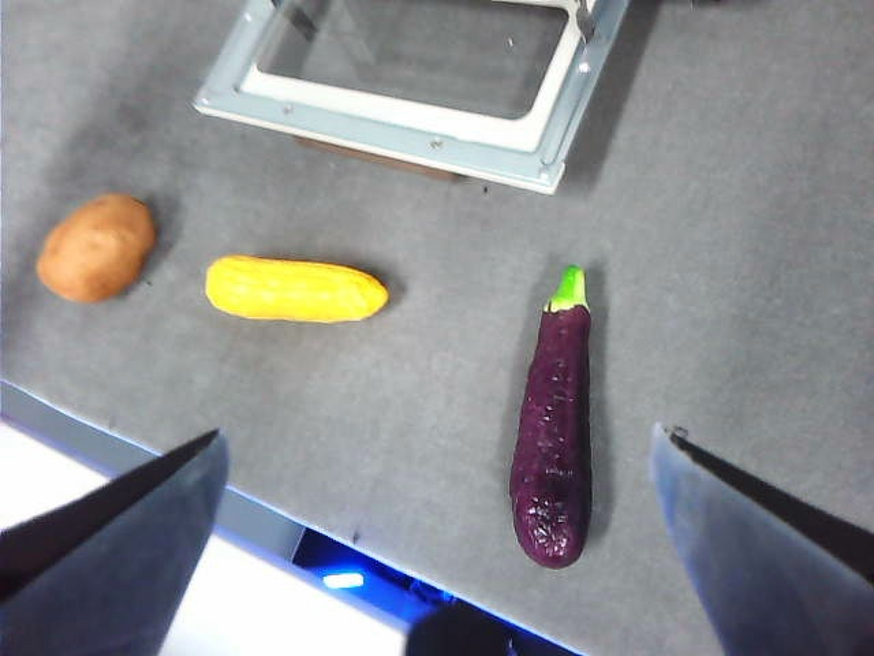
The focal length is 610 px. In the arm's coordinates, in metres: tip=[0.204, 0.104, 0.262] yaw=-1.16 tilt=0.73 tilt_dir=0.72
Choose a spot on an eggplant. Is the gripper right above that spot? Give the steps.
Eggplant: pixel (551, 474)
Going straight down, the gripper lands at: (547, 495)
Gap right in the image ~ 0.003 m
Gap up in the image ~ 0.011 m
Image right, in the arm's axes = (cos(yaw), sin(yaw)) = (cos(-1.16), sin(-1.16)) = (0.399, -0.917)
Image up, in the arm's axes = (-sin(yaw), cos(yaw)) = (0.917, 0.399)
Move = gap right * image right + gap up * image up = 0.003 * (0.399, -0.917) + 0.011 * (0.917, 0.399) = (0.011, 0.002) m
Target = tip + move = (0.204, 0.104) + (0.011, 0.002) = (0.215, 0.106) m
Distance to move = sqrt(0.011**2 + 0.002**2) = 0.011 m
Lined up (within 0.02 m)? 0.011 < 0.02, so yes
